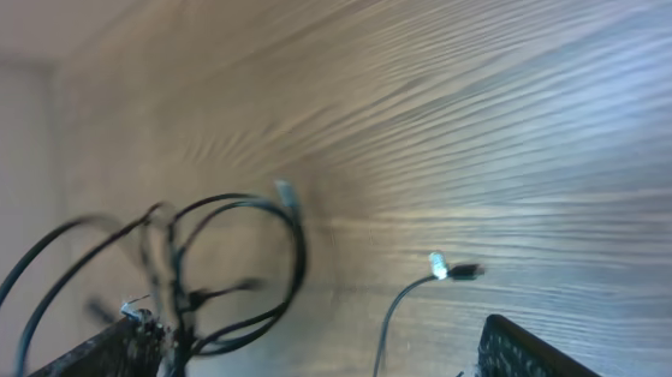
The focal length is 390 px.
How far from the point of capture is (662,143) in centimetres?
26.4

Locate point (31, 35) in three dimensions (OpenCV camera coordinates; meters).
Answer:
(-0.551, -0.278, 0.688)

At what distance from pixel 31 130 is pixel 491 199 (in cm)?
93.2

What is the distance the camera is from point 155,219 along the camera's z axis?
0.630m

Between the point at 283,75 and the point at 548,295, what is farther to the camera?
the point at 283,75

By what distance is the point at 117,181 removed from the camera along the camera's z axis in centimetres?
69.7

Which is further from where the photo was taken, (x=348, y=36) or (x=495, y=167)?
(x=348, y=36)

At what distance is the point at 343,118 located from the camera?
1.341 ft

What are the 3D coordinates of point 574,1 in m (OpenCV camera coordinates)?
(0.174, -0.137, 0.288)

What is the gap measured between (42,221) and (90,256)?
0.491ft

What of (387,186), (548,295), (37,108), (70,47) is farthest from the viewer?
(37,108)

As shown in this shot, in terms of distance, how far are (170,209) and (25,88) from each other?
519 millimetres

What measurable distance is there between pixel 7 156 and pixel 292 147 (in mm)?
703

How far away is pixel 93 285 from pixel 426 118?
0.764 m

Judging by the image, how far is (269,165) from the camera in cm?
47.3

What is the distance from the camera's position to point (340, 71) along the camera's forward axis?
0.407 meters

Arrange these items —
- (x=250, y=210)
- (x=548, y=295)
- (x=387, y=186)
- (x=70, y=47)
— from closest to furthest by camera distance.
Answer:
(x=548, y=295)
(x=387, y=186)
(x=250, y=210)
(x=70, y=47)

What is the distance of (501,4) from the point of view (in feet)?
1.034

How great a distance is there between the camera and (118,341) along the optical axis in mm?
74

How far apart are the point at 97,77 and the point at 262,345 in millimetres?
581

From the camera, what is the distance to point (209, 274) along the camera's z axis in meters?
0.556

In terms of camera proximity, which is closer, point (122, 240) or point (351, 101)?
point (351, 101)

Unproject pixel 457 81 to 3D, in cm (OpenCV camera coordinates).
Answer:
(10.5, -9.3, 33.9)
